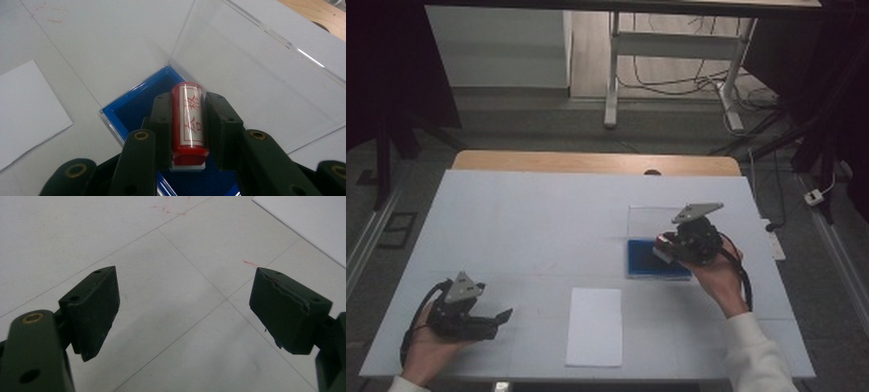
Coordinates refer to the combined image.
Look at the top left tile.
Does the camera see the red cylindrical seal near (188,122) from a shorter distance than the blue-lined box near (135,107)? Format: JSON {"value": true}
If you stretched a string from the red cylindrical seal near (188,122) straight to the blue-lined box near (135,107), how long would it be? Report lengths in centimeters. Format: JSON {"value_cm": 9.1}
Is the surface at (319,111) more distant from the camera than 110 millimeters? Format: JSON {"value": true}
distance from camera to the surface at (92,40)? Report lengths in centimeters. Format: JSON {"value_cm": 22.4}
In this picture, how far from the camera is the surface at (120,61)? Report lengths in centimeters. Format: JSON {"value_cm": 21.1}
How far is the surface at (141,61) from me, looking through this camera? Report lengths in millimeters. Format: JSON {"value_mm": 213}
